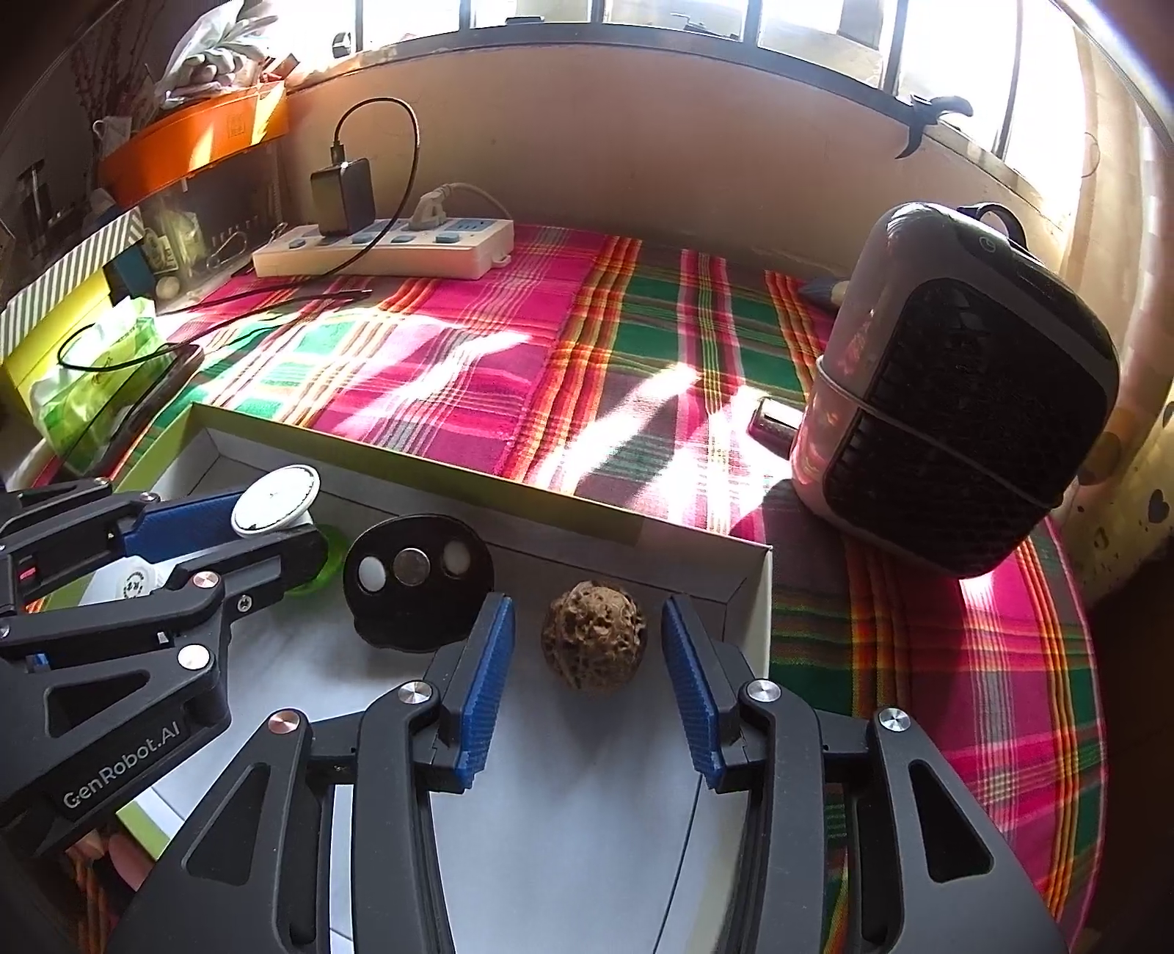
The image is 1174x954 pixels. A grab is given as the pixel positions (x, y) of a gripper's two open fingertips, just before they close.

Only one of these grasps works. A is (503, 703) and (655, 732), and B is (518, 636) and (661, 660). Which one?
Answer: B

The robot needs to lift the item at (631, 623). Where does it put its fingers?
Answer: [[508, 628], [673, 668]]

